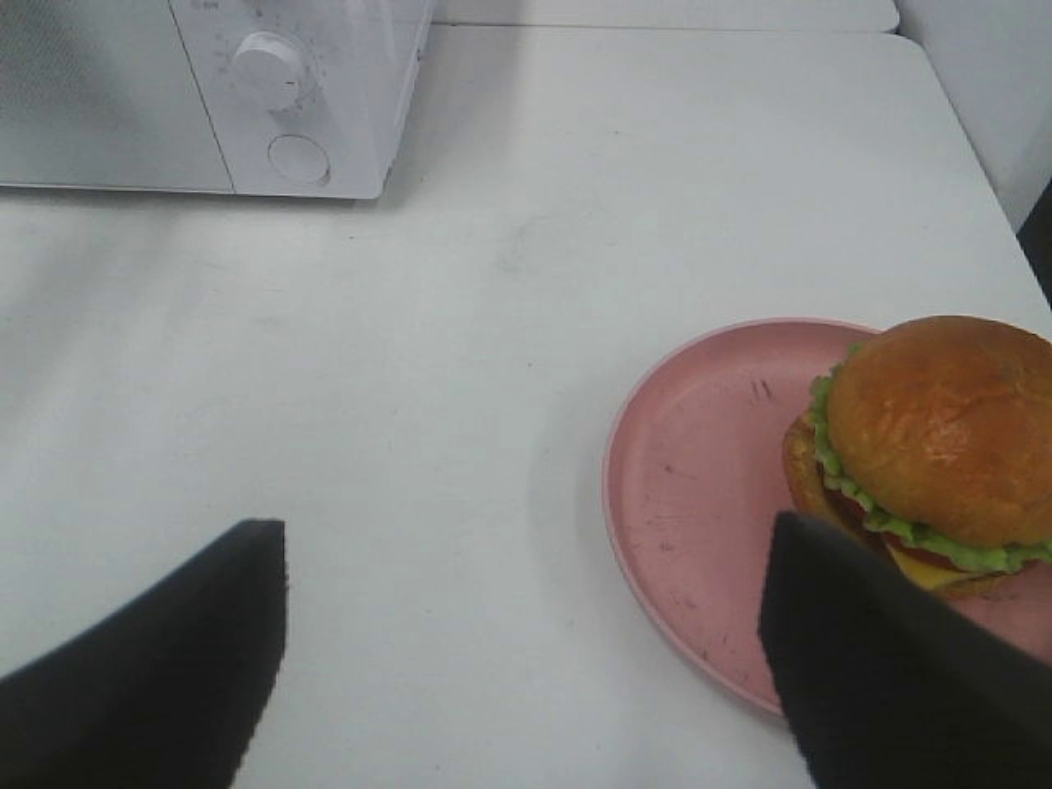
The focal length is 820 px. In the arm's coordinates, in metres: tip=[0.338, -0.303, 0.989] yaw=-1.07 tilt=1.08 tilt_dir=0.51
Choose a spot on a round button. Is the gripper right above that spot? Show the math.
Round button: at (296, 160)
Where the gripper would land: below the image
Gap right in the image ≈ -0.134 m
Gap up in the image ≈ 0.361 m
Image right, in the arm's axes = (cos(yaw), sin(yaw)) = (cos(-1.07), sin(-1.07)) = (0.480, -0.877)
Image up, in the arm's axes = (-sin(yaw), cos(yaw)) = (0.877, 0.480)
Move = gap right × image right + gap up × image up = -0.134 × (0.480, -0.877) + 0.361 × (0.877, 0.480) = (0.252, 0.291) m
Goal = tip + move = (0.338, -0.303) + (0.252, 0.291) = (0.590, -0.012) m
Length of the move = √(0.252² + 0.291²) = 0.385 m
Lined up (within 0.02 m)? 0.385 ≥ 0.02, so no
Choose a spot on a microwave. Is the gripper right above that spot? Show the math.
Microwave: at (212, 89)
Where the gripper would land: below the image
Gap right in the image ≈ -0.171 m
Gap up in the image ≈ 0.361 m
Image right, in the arm's axes = (cos(yaw), sin(yaw)) = (cos(-1.07), sin(-1.07)) = (0.480, -0.877)
Image up, in the arm's axes = (-sin(yaw), cos(yaw)) = (0.877, 0.480)
Move = gap right × image right + gap up × image up = -0.171 × (0.480, -0.877) + 0.361 × (0.877, 0.480) = (0.235, 0.323) m
Goal = tip + move = (0.338, -0.303) + (0.235, 0.323) = (0.573, 0.020) m
Length of the move = √(0.235² + 0.323²) = 0.399 m
Lined up (within 0.02 m)? 0.399 ≥ 0.02, so no
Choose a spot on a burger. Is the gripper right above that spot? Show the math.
Burger: at (931, 452)
Where the gripper would land: below the image
Gap right in the image ≈ 0.153 m
Gap up in the image ≈ 0.121 m
Image right, in the arm's axes = (cos(yaw), sin(yaw)) = (cos(-1.07), sin(-1.07)) = (0.480, -0.877)
Image up, in the arm's axes = (-sin(yaw), cos(yaw)) = (0.877, 0.480)
Move = gap right × image right + gap up × image up = 0.153 × (0.480, -0.877) + 0.121 × (0.877, 0.480) = (0.180, -0.076) m
Goal = tip + move = (0.338, -0.303) + (0.180, -0.076) = (0.518, -0.379) m
Length of the move = √(0.180² + (-0.076)²) = 0.195 m
Lined up (within 0.02 m)? 0.195 ≥ 0.02, so no
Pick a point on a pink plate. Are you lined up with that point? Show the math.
Pink plate: at (691, 508)
Where the gripper would land: below the image
Gap right in the image ≈ 0.083 m
Gap up in the image ≈ 0.151 m
Image right, in the arm's axes = (cos(yaw), sin(yaw)) = (cos(-1.07), sin(-1.07)) = (0.480, -0.877)
Image up, in the arm's axes = (-sin(yaw), cos(yaw)) = (0.877, 0.480)
Move = gap right × image right + gap up × image up = 0.083 × (0.480, -0.877) + 0.151 × (0.877, 0.480) = (0.172, 0.000) m
Goal = tip + move = (0.338, -0.303) + (0.172, 0.000) = (0.510, -0.303) m
Length of the move = √(0.172² + 0.000²) = 0.172 m
Lined up (within 0.02 m)? 0.172 ≥ 0.02, so no
